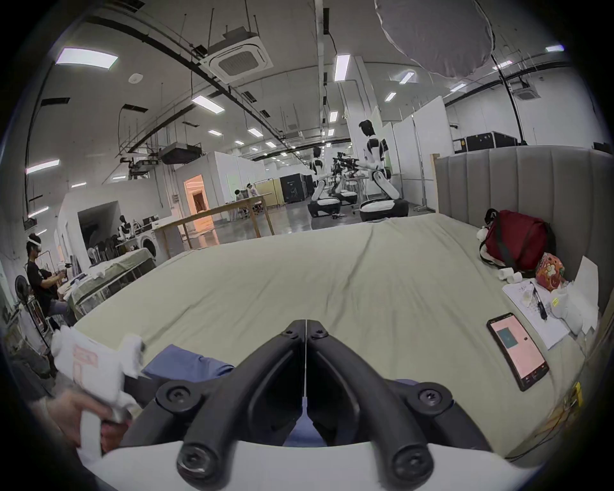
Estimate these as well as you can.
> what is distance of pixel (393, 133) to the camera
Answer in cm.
327.7 cm
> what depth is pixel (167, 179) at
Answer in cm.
596.2 cm
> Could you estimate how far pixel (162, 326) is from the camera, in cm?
38.6 cm
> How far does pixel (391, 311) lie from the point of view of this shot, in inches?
13.1 in
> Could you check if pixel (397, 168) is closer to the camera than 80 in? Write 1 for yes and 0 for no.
0
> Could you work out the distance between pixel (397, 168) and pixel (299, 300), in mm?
4296 mm
